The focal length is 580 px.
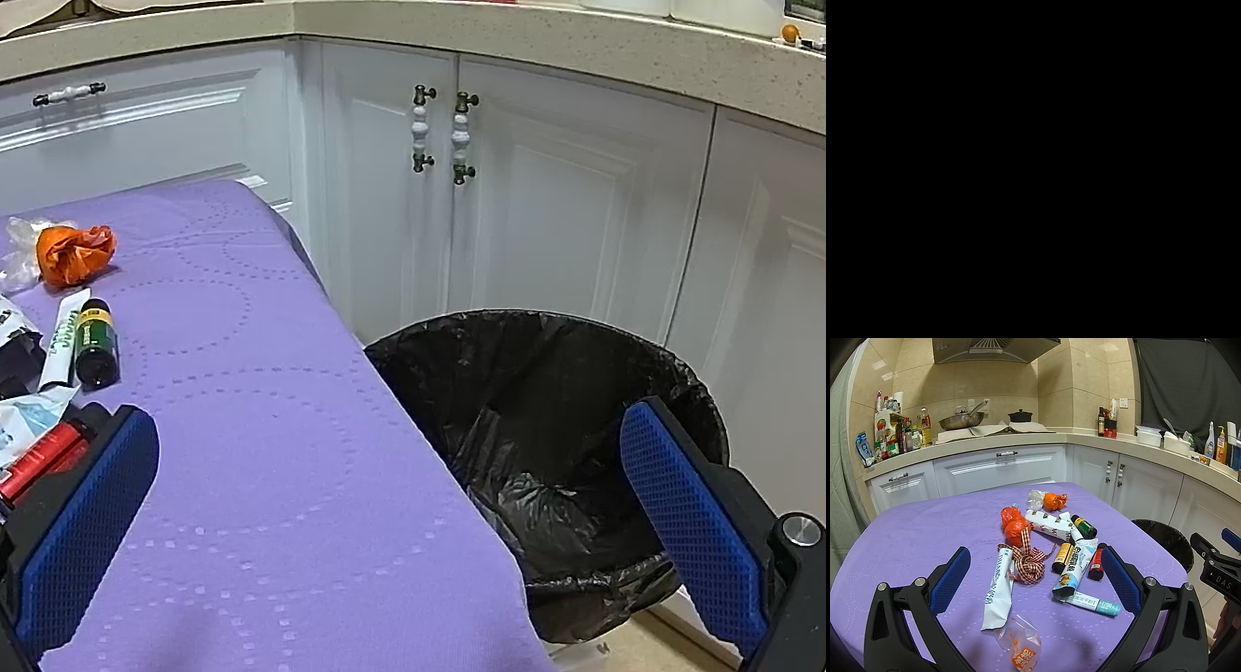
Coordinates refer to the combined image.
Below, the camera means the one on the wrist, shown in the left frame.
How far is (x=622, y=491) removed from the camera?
456 mm

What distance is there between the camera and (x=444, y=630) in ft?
0.598

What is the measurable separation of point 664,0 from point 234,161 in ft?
2.588

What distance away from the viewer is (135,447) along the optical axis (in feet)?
0.333

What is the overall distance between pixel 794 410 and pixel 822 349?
7.0cm

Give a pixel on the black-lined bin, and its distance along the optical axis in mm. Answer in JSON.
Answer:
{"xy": [553, 447], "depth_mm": 496}

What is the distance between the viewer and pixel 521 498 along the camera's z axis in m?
0.494

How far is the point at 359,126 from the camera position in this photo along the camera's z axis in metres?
0.863

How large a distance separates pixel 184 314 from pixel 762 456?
0.546 meters

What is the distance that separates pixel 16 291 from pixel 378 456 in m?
0.302

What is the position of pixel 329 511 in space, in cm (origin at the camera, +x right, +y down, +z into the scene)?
(-3.3, 7.1, 22.3)

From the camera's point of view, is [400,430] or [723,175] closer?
[400,430]

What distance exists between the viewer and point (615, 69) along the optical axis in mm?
466

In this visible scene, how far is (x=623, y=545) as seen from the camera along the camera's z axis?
0.429 metres

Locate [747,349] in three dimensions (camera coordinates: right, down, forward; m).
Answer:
(0.324, 0.024, 0.491)

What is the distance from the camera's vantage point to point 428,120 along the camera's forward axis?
72.3cm

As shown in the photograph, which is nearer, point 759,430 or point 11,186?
point 759,430

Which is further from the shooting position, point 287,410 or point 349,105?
point 349,105

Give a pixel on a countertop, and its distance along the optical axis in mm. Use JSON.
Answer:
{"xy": [568, 36], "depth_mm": 489}
